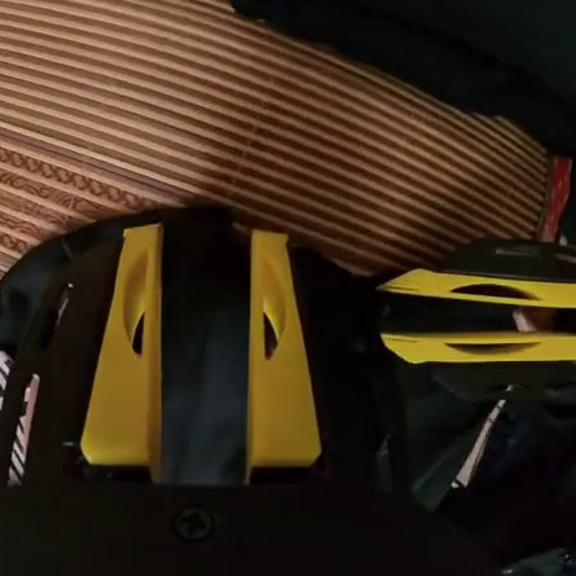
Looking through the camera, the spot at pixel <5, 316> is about 0.171 m away.
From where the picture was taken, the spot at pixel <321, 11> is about 0.160 m away.
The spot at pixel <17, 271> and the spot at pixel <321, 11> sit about 0.224 m from each other.
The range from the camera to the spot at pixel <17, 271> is 0.167 m.
